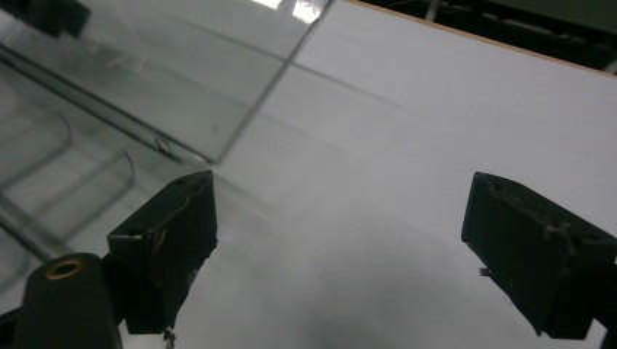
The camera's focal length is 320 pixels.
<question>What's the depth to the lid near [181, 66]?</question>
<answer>27 centimeters.</answer>
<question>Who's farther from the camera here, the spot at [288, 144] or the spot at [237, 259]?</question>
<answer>The spot at [288, 144].</answer>
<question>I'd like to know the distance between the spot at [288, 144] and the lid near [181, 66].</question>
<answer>13 centimeters.</answer>
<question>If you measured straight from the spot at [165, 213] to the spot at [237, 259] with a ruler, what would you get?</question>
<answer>10 centimeters.</answer>
